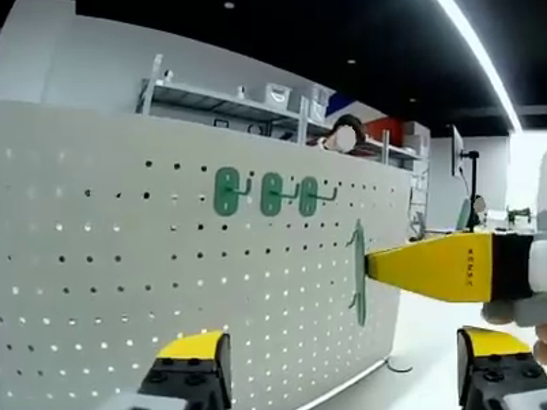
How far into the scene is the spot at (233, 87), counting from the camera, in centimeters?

295.0 cm

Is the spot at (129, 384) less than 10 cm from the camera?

No

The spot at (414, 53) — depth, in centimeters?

272.8 cm

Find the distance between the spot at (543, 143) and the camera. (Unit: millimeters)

3532 mm

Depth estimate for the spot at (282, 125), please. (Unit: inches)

126.2 in

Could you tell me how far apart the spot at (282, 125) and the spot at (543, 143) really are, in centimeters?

491.3 cm

